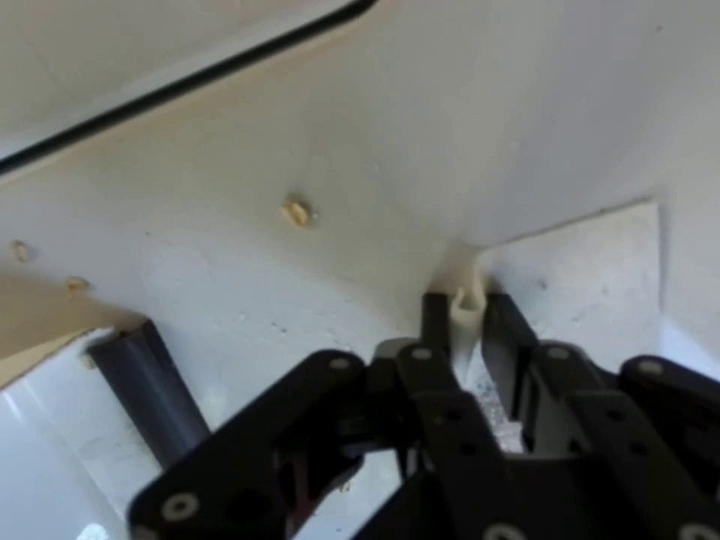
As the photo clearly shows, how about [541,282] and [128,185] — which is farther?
[541,282]

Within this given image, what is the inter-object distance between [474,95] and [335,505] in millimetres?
159

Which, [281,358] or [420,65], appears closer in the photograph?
[420,65]

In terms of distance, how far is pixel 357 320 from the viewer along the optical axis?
0.564 feet

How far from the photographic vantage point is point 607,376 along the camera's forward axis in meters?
0.125

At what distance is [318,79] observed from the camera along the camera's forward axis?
0.456ft

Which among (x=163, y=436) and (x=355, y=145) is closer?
(x=355, y=145)

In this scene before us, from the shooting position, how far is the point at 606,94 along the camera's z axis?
14.7 cm

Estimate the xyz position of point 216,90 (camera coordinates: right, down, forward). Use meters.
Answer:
(-0.036, -0.045, 0.138)

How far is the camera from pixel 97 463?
0.594 feet

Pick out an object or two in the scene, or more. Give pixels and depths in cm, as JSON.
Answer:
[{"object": "white dustpan", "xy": [16, 450], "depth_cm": 17.9}, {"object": "white sheet", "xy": [585, 278], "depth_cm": 17.2}]

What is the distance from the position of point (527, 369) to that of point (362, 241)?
0.057 meters

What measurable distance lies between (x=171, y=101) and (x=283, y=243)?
0.154ft

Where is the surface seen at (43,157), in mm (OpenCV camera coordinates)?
(-82, -29, 143)

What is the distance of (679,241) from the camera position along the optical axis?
0.170m

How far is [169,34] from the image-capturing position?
0.131m

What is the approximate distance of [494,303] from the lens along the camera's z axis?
6.58 inches

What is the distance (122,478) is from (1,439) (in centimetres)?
3.9
